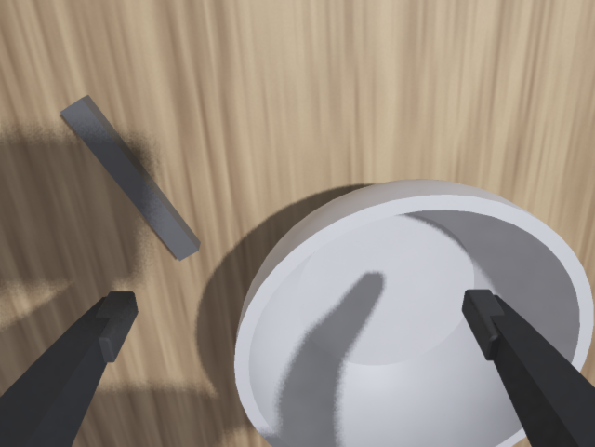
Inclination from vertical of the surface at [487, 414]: 9 degrees
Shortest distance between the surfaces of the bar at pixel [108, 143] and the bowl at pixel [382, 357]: 2.7 centimeters
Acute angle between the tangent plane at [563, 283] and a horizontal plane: 88 degrees
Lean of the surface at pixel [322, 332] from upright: 90 degrees
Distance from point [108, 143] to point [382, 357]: 13.9 centimeters
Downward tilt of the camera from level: 65 degrees
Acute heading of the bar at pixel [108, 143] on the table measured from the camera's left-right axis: 60 degrees
